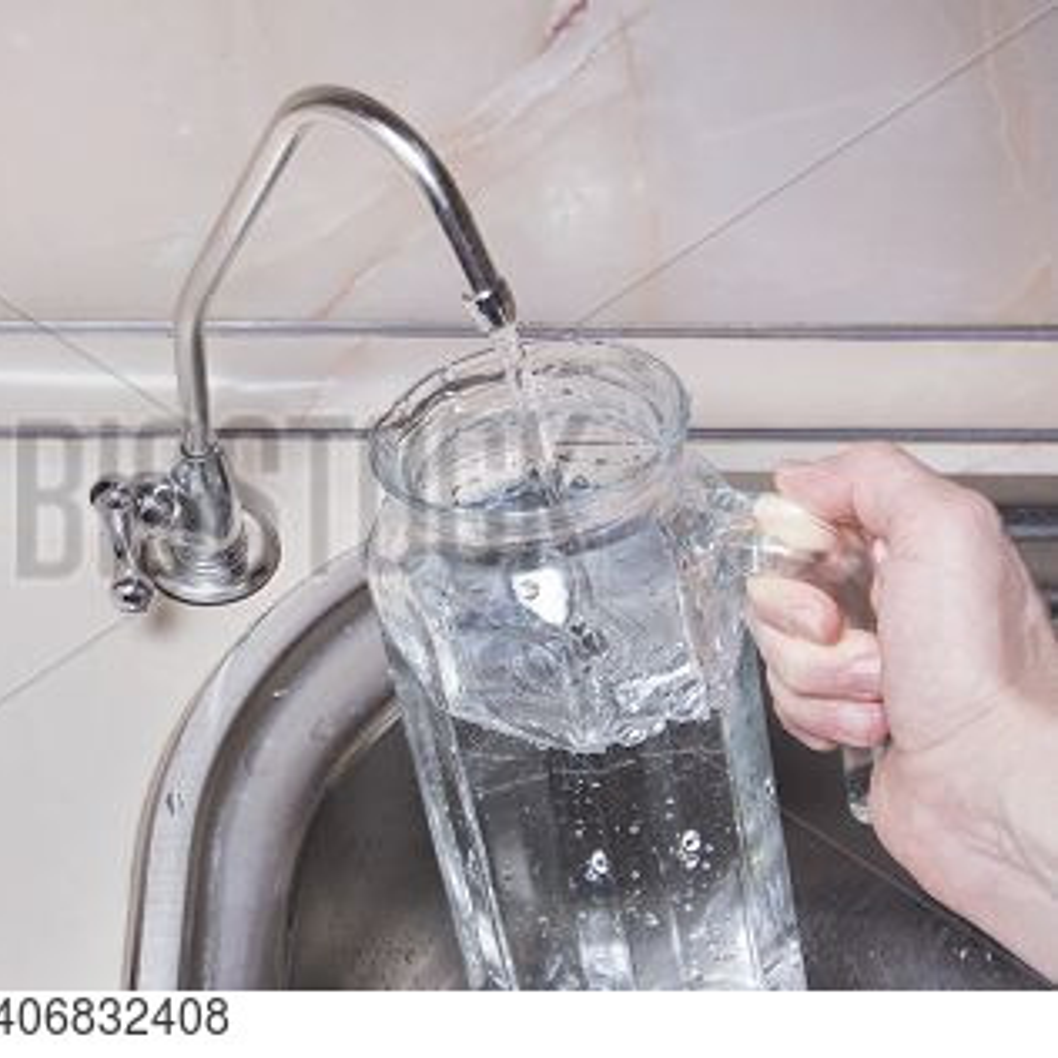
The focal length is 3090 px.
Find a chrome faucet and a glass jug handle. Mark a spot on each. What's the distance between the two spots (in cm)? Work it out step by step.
Chrome faucet: at (199, 483), depth ~ 114.0 cm
Glass jug handle: at (832, 577), depth ~ 107.8 cm
Gap in the image plane ~ 22.5 cm
Depth gap = 114.0 - 107.8 = 6.2 cm
Distance = sqrt(gap in the image plane**2 + depth gap**2) = sqrt(22.5**2 + 6.2**2) = 23.3 cm
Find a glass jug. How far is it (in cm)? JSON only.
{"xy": [584, 677], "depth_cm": 105.3}
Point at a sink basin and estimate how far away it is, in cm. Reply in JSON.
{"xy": [363, 858], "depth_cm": 113.1}
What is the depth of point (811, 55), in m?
1.167
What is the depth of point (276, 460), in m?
1.230
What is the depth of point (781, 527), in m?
1.080
